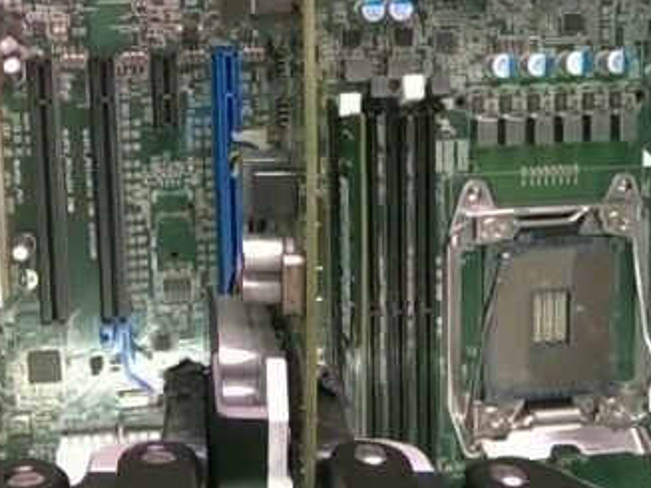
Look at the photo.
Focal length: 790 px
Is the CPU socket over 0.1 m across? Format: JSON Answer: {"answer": false}
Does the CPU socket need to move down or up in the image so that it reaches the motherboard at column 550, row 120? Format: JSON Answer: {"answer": "up"}
